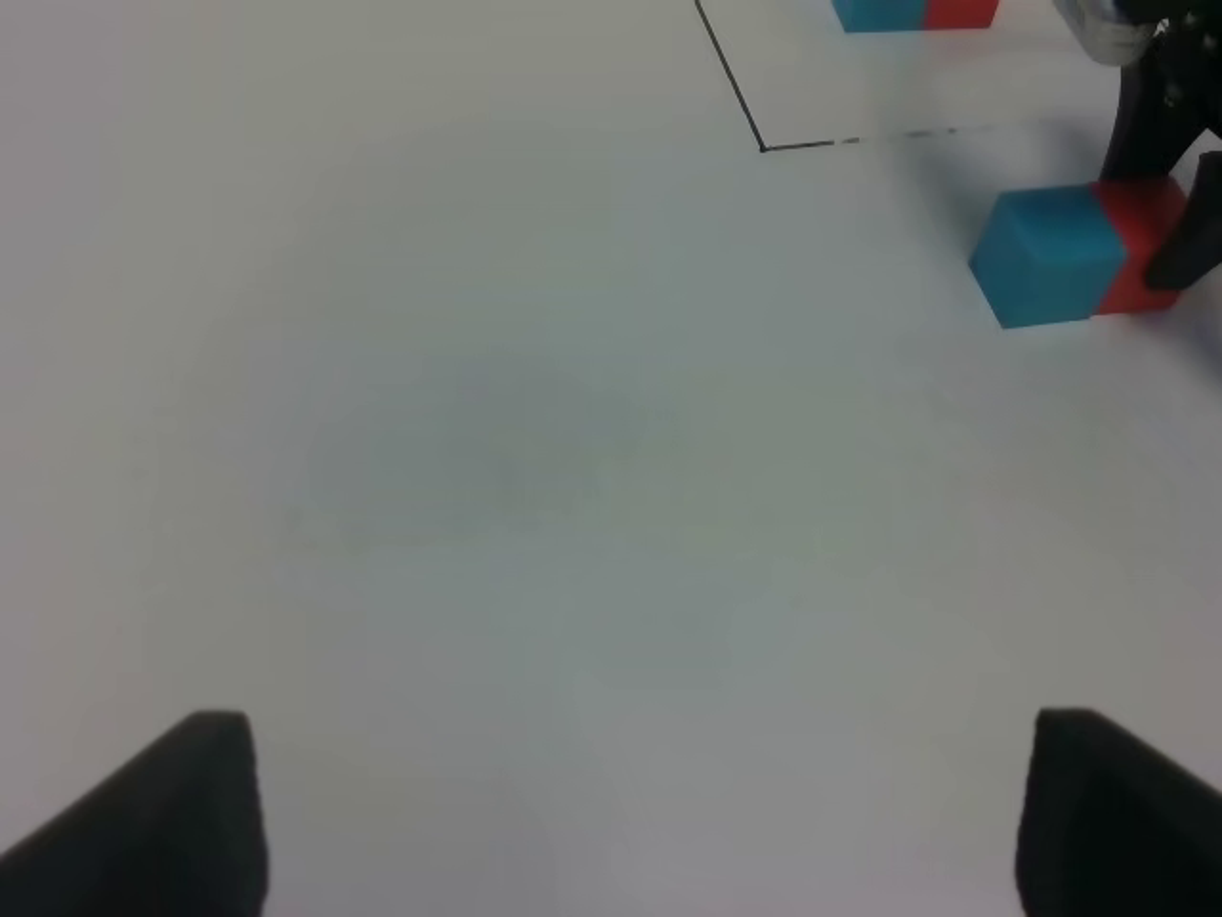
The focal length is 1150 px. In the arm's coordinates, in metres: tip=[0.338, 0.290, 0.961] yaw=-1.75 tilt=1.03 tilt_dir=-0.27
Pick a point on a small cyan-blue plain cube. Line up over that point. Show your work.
Small cyan-blue plain cube: at (1051, 256)
Going straight down, the gripper lands: below the picture
Error right in the picture: about 0.189 m
Error up in the picture: about 0.273 m
Picture right, in the arm's axes = (cos(yaw), sin(yaw)) = (cos(-1.75), sin(-1.75)) = (-0.178, -0.984)
Picture up, in the arm's axes = (-sin(yaw), cos(yaw)) = (0.984, -0.178)
Move = error right * picture right + error up * picture up = 0.189 * (-0.178, -0.984) + 0.273 * (0.984, -0.178) = (0.235, -0.235) m
New position = tip + move = (0.338, 0.290) + (0.235, -0.235) = (0.573, 0.055) m
Distance to move = sqrt(0.235^2 + (-0.235)^2) = 0.332 m
Lined up to begin with (within 0.02 m)? 0.332 >= 0.02, so no
